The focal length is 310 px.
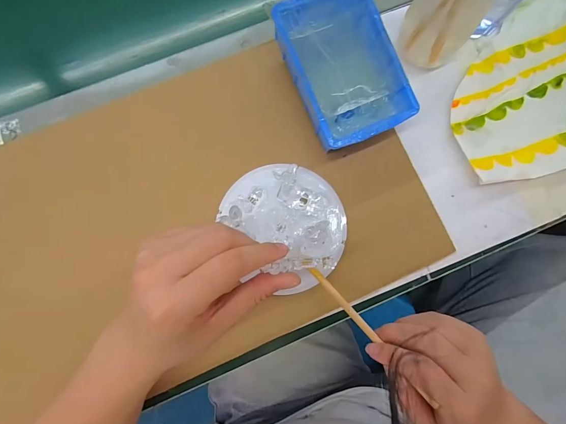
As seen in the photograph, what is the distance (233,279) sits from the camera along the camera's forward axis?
171 millimetres

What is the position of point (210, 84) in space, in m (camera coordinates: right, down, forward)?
(-0.077, -0.137, 0.337)

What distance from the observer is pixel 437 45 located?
32.1cm

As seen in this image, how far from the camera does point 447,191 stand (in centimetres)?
33.4

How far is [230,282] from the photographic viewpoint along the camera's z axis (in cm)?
17.0

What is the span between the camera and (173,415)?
106.9 cm

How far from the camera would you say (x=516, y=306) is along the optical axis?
0.412 metres

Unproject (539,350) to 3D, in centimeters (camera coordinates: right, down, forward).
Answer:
(32.6, 17.6, 38.4)

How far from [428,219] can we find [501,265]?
0.253 meters

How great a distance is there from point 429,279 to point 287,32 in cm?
28.4

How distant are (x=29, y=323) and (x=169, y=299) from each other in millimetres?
268

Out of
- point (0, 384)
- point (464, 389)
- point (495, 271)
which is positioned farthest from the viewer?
point (495, 271)

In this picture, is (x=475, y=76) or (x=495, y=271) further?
(x=495, y=271)

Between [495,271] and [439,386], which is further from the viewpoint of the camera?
[495,271]

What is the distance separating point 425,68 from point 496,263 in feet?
1.099

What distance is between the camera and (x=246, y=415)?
0.392m

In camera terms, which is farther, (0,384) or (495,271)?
(495,271)

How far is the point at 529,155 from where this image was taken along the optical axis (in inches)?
12.79

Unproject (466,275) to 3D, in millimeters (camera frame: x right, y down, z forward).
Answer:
(313, 108, 519)

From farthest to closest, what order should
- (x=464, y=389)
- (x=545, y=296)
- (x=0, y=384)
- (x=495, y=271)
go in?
(x=495, y=271) > (x=545, y=296) > (x=0, y=384) > (x=464, y=389)

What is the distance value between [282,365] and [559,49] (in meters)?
0.499

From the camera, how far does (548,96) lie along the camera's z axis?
328mm

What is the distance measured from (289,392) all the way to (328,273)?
0.621ft
